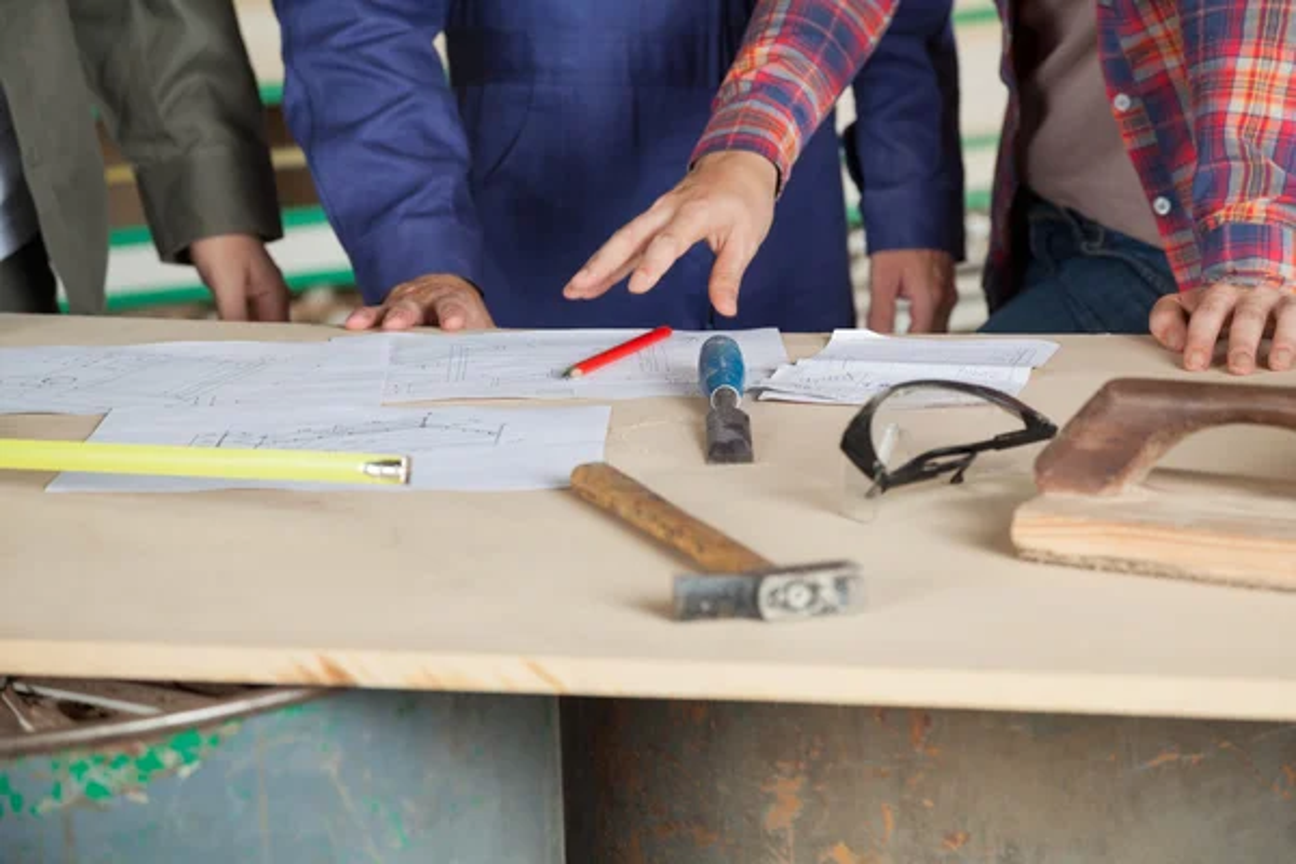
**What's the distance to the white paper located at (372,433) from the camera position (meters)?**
Close to 1.708 meters.

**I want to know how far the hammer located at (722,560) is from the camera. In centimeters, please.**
The depth is 143.0 centimeters.

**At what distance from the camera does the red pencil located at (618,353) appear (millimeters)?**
I'd say 1893 millimeters.

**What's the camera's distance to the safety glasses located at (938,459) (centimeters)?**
Approximately 159.4 centimeters.

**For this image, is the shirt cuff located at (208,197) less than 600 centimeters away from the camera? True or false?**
True

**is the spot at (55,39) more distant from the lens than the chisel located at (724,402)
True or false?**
True

